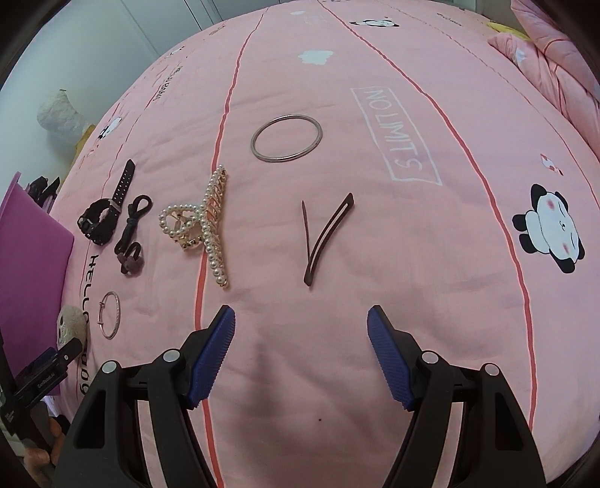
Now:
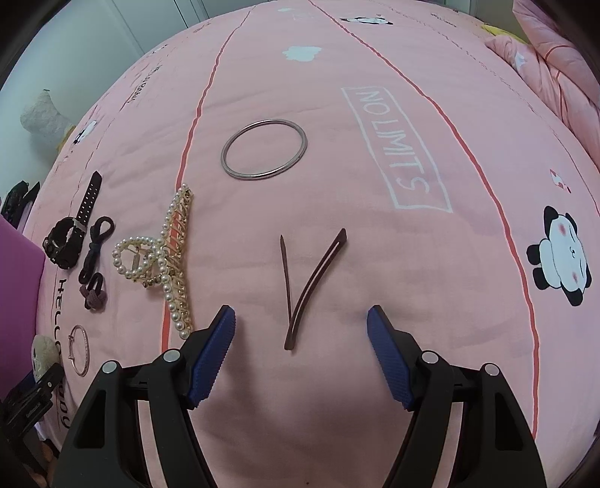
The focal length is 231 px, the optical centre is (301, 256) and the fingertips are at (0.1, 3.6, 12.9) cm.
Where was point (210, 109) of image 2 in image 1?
[237, 106]
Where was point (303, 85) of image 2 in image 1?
[317, 86]
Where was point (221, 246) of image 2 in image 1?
[253, 211]
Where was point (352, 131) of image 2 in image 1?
[359, 124]
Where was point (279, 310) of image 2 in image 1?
[300, 256]
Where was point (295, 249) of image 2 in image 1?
[313, 211]
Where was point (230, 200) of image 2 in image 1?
[260, 178]
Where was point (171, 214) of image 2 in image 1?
[212, 186]
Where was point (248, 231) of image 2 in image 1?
[276, 199]
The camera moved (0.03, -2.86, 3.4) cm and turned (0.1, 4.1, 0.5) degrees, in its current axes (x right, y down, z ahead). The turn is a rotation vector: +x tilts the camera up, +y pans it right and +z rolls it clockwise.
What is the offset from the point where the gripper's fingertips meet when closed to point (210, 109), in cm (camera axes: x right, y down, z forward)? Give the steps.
Match in image 1: (237, 106)
Lens distortion: too large to triangulate
Depth by eye ≈ 21.3 cm
Right of the camera ≈ -10.5 cm
Down from the camera ≈ -17.1 cm
From the fingertips = (right, down, depth) - fingertips = (-10.5, -17.1, 21.3) - (0.1, 3.6, 12.9) = (-10.6, -20.7, 8.4) cm
Would closing now pinch that exact spot? no
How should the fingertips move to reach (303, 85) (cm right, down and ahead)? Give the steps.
Match in image 1: (317, 86)
Lens distortion: too large to triangulate
Depth by eye ≈ 20.1 cm
Right of the camera ≈ 0.2 cm
Down from the camera ≈ -18.5 cm
From the fingertips = (right, down, depth) - fingertips = (0.2, -18.5, 20.1) - (0.1, 3.6, 12.9) = (0.1, -22.1, 7.2) cm
Would closing now pinch that exact spot? no
